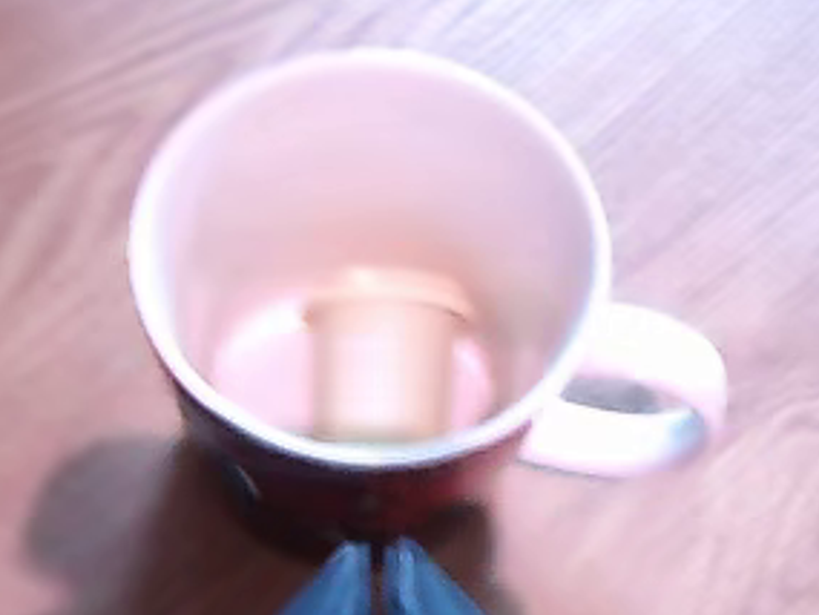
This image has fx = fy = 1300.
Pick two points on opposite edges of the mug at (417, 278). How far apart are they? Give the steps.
True size ≈ 8.0 cm
Edge pixels: (152, 347), (606, 230)
Size in pixels = √((606 - 152)² + (347 - 230)²) = 469 px
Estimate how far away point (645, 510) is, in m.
0.285
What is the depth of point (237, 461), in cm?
22.6
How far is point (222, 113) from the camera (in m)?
0.238
